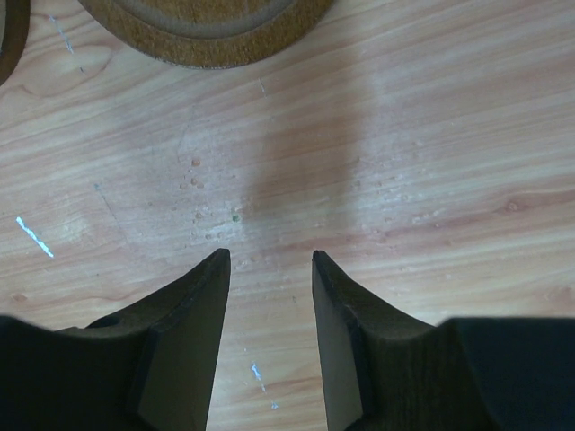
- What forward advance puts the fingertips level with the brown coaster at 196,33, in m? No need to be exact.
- 0.05 m or so.
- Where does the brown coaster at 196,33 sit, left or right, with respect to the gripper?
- Left, no doubt.
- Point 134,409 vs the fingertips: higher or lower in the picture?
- Point 134,409 is lower in the picture.
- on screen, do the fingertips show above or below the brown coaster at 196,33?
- The fingertips appear below the brown coaster at 196,33 in the picture.
